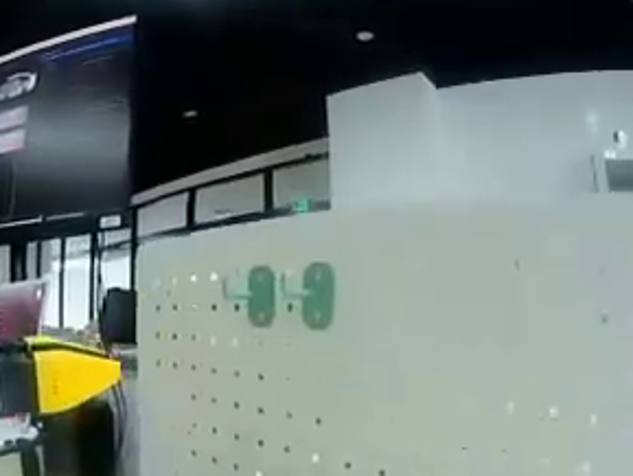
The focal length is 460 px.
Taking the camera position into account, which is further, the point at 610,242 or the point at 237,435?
the point at 237,435

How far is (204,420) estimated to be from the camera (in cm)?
35.6

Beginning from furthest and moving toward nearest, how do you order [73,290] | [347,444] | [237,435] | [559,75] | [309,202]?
[73,290] → [309,202] → [559,75] → [237,435] → [347,444]

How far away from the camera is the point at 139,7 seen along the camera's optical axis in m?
2.371

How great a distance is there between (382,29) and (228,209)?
8.510 ft

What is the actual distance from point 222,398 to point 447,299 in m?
0.198

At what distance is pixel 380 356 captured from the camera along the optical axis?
278 mm

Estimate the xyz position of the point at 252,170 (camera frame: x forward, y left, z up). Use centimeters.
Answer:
(428.5, 56.7, 64.1)

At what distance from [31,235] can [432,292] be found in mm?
595

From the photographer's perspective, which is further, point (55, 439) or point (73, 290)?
point (73, 290)

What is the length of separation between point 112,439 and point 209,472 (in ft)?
7.681

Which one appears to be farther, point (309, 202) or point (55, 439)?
point (309, 202)

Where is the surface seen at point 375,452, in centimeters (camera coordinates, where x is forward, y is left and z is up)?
(26.8, -4.1, -13.1)

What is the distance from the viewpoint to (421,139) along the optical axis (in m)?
2.867

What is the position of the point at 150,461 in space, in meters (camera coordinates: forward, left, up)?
(0.395, 0.161, -0.218)

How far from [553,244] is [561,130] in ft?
8.867

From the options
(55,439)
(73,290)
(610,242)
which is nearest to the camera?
(610,242)

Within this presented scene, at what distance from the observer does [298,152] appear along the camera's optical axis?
3.987m

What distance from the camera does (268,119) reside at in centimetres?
365.3

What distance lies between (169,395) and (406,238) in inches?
10.14

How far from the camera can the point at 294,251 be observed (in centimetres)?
32.7

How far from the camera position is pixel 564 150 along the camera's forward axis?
8.022ft

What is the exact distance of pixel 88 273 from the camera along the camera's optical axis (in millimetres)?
4854
